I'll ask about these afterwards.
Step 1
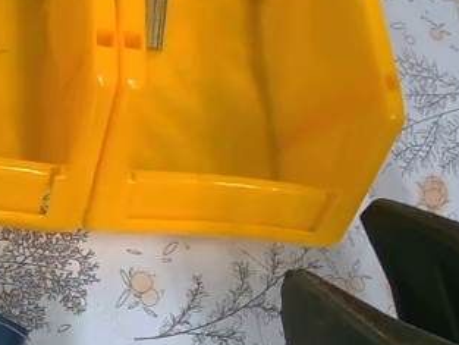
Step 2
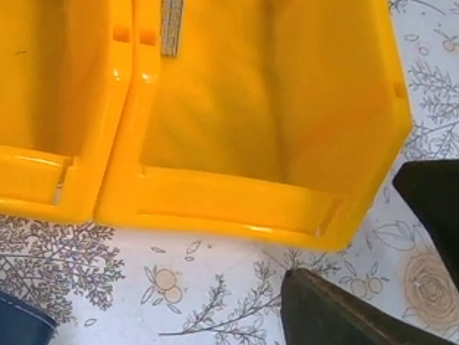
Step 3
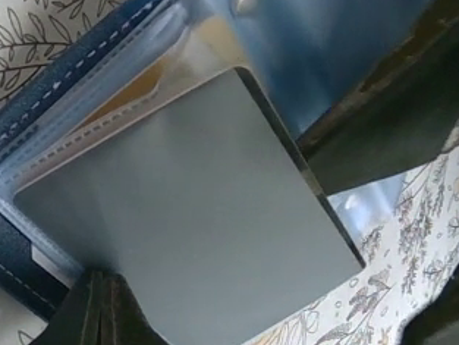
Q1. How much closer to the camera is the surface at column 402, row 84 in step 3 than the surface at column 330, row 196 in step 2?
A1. 15.4 cm

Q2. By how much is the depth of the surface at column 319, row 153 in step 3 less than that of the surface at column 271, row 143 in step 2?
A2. 20.3 cm

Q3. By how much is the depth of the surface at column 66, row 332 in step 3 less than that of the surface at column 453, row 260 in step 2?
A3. 15.0 cm

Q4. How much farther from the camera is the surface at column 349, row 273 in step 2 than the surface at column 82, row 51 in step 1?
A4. 11.8 cm

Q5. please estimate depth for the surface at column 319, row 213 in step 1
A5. 28.6 cm

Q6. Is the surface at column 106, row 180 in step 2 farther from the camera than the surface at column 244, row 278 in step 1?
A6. No

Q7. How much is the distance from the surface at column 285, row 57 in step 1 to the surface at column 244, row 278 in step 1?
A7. 10.9 cm

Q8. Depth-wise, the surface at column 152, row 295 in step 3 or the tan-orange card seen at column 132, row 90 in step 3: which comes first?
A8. The tan-orange card seen at column 132, row 90 in step 3

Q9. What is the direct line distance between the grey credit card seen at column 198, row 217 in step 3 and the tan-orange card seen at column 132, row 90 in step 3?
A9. 3.2 cm

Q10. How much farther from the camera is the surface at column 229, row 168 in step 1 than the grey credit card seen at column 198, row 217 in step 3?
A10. 18.3 cm

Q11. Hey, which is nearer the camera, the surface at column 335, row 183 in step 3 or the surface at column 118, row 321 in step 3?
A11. The surface at column 118, row 321 in step 3

